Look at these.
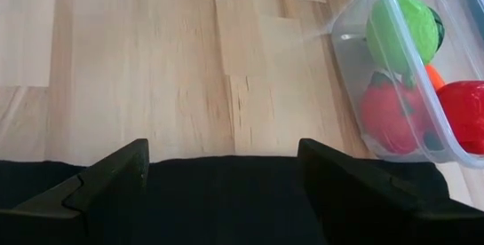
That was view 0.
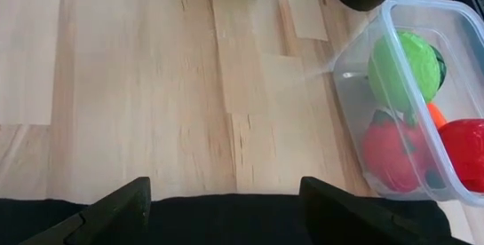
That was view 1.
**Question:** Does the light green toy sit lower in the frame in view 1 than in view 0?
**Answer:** Yes.

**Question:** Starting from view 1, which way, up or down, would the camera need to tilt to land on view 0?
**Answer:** Down.

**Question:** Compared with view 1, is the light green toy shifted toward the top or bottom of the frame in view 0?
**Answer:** Top.

